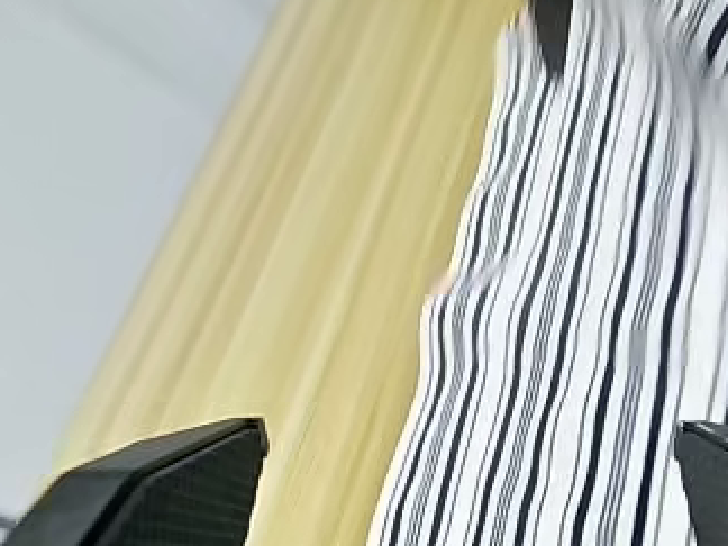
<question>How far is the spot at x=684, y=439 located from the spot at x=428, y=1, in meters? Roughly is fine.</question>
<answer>0.47 m</answer>
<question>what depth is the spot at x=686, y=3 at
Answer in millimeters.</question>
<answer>I'd estimate 248 mm.</answer>
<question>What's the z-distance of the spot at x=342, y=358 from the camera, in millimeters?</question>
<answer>About 342 mm from the camera.</answer>
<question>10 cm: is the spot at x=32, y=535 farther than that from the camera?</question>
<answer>no</answer>
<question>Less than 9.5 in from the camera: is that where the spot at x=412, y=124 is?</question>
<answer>no</answer>
